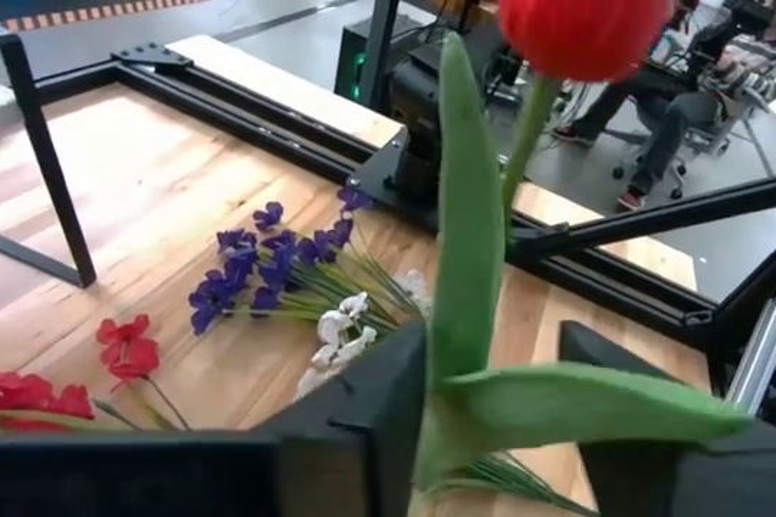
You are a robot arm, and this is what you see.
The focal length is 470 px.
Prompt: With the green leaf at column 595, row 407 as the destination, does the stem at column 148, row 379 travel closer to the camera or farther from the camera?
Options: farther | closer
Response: closer

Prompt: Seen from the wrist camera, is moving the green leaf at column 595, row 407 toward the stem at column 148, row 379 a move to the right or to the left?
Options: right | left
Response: left

